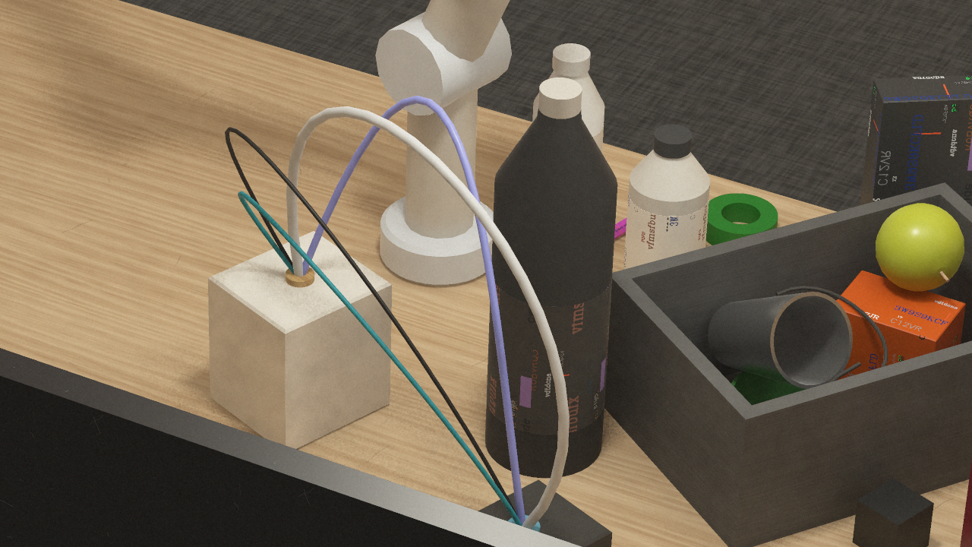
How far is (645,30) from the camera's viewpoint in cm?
453.1

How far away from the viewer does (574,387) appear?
2543mm

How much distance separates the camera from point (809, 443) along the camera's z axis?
2.50m

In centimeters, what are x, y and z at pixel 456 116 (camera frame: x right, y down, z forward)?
(-2.3, -12.2, 272.0)

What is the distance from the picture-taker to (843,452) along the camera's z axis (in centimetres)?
251.8

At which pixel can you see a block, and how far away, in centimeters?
(893, 517), 249.5 centimeters

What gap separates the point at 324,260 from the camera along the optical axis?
2.61 m

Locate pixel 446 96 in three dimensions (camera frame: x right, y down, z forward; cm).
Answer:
(-3.0, -13.6, 268.4)

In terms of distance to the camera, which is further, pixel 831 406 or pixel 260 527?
pixel 831 406

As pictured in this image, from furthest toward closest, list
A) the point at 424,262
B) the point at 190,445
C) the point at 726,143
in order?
the point at 726,143, the point at 424,262, the point at 190,445

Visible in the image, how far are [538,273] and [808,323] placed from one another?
24.5cm

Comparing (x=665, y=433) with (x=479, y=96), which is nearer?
(x=665, y=433)

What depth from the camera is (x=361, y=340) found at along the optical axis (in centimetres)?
259.6

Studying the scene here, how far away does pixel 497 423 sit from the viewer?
2.58 metres

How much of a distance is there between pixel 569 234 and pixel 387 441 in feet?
0.83

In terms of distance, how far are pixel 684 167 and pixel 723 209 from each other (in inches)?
5.63

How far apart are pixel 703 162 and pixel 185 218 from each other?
1505 millimetres

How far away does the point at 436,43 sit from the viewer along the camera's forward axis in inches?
105.19
